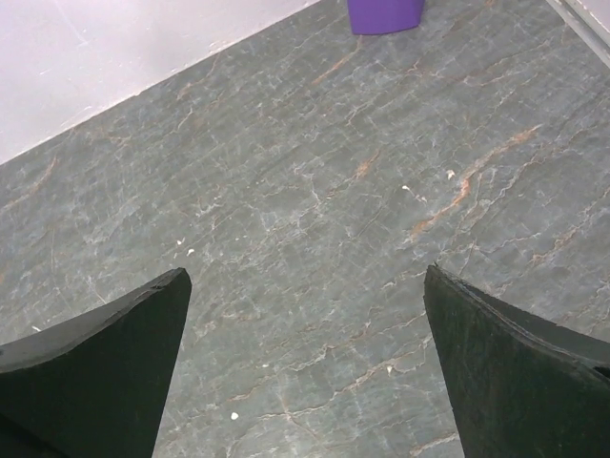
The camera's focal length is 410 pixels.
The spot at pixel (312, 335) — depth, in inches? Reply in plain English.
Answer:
In this image, the depth of the spot at pixel (312, 335) is roughly 15.9 inches.
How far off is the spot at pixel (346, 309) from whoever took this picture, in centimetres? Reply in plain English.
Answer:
Seen from the camera, the spot at pixel (346, 309) lies at a depth of 40.4 centimetres.
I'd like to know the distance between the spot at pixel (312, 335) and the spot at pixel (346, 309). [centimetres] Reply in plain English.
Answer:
Between the spot at pixel (312, 335) and the spot at pixel (346, 309), the distance is 4.2 centimetres.
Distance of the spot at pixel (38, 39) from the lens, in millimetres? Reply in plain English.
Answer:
The z-distance from the camera to the spot at pixel (38, 39) is 612 millimetres.
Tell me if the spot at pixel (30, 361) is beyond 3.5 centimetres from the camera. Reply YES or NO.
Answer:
YES
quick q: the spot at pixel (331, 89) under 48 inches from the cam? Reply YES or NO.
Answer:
YES
